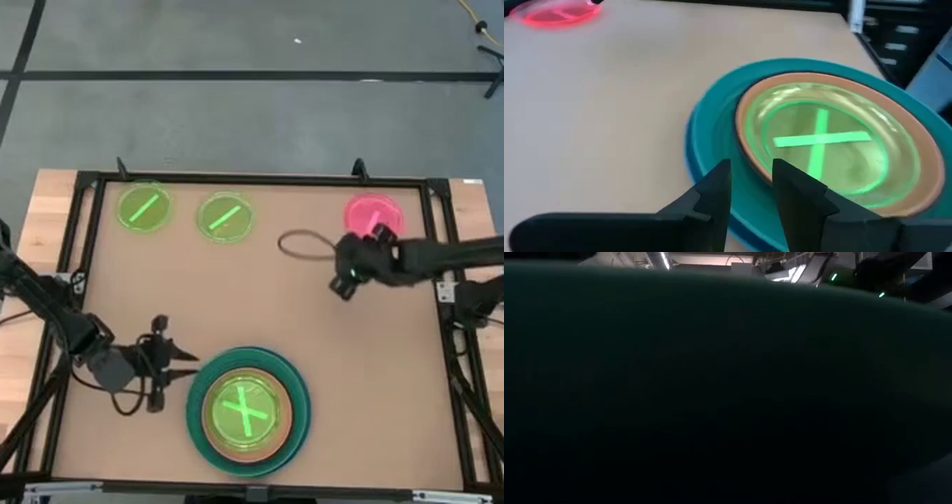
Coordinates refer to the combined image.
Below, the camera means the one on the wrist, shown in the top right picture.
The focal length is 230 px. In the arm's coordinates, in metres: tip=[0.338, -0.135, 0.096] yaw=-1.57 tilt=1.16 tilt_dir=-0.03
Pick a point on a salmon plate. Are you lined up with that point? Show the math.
Salmon plate: at (745, 115)
Where the gripper would land if lowered vertically: (738, 225)
Gap right in the image ≈ 0.009 m
Gap up in the image ≈ 0.110 m
Image right, in the arm's axes = (cos(yaw), sin(yaw)) = (cos(-1.57), sin(-1.57)) = (0.001, -1.000)
Image up, in the arm's axes = (-sin(yaw), cos(yaw)) = (1.000, 0.001)
Move = gap right * image right + gap up * image up = 0.009 * (0.001, -1.000) + 0.110 * (1.000, 0.001) = (0.110, -0.009) m
Goal = tip + move = (0.338, -0.135) + (0.110, -0.009) = (0.448, -0.144) m
Length of the move = sqrt(0.110^2 + (-0.009)^2) = 0.110 m
Lined up (within 0.02 m)? 0.110 >= 0.02, so no
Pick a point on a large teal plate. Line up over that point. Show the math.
Large teal plate: at (713, 126)
Where the gripper would land if lowered vertically: (738, 225)
Gap right in the image ≈ -0.022 m
Gap up in the image ≈ 0.100 m
Image right, in the arm's axes = (cos(yaw), sin(yaw)) = (cos(-1.57), sin(-1.57)) = (0.001, -1.000)
Image up, in the arm's axes = (-sin(yaw), cos(yaw)) = (1.000, 0.001)
Move = gap right * image right + gap up * image up = -0.022 * (0.001, -1.000) + 0.100 * (1.000, 0.001) = (0.100, 0.022) m
Goal = tip + move = (0.338, -0.135) + (0.100, 0.022) = (0.438, -0.113) m
Length of the move = sqrt(0.100^2 + 0.022^2) = 0.102 m
Lined up to begin with (within 0.02 m)? 0.102 >= 0.02, so no
